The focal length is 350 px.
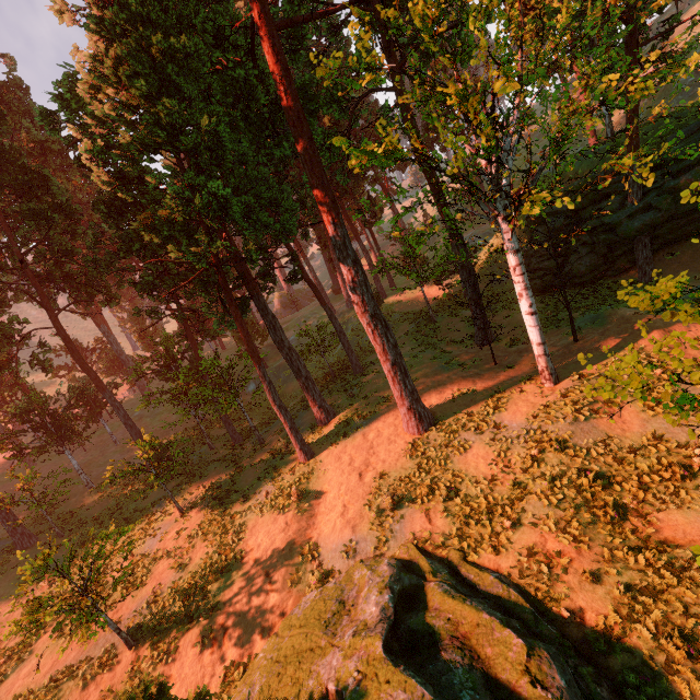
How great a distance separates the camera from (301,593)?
12.9m

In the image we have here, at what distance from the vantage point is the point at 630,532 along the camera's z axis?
9953mm

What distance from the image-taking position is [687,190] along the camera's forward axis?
3129 millimetres

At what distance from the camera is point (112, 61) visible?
41.9 ft

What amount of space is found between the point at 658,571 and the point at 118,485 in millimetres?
33511

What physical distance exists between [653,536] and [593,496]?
5.61 feet

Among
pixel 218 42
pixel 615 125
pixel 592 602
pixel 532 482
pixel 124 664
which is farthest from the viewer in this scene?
pixel 615 125

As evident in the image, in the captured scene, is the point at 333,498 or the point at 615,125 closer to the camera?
the point at 333,498

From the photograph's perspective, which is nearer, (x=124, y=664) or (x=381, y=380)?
(x=124, y=664)

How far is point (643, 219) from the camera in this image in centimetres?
2072

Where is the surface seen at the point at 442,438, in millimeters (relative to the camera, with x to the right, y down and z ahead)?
(4341, 4135, 16438)

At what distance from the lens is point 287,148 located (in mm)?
16797

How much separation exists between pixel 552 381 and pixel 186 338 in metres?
25.9

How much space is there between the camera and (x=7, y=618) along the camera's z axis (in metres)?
17.9

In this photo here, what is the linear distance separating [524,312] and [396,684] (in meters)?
13.9

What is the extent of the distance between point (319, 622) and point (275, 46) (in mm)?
19262

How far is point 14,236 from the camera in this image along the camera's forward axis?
81.7 ft

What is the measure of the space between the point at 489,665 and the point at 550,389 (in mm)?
11931

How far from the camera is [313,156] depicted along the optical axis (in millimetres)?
14008

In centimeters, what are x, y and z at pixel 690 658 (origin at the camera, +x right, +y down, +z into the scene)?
(672, 609, 690)

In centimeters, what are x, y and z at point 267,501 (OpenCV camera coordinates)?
(-425, 780, 1802)

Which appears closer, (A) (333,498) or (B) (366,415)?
(A) (333,498)

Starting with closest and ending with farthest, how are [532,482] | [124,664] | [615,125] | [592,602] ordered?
[592,602] < [532,482] < [124,664] < [615,125]
